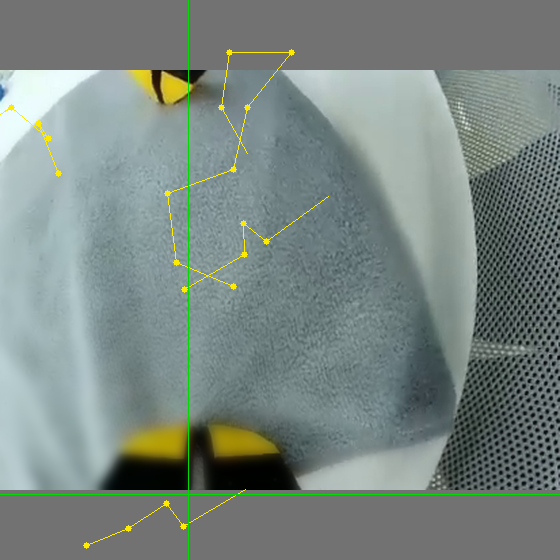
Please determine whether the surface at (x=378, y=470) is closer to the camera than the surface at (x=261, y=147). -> yes
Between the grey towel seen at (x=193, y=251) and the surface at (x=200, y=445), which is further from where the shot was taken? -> the grey towel seen at (x=193, y=251)
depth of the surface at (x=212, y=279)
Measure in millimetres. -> 116 mm
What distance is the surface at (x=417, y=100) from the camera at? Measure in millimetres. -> 144 mm
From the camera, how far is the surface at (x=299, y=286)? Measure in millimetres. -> 113 mm
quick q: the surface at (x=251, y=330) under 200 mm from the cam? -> yes
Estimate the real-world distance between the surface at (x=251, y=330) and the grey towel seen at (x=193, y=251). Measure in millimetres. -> 44 mm
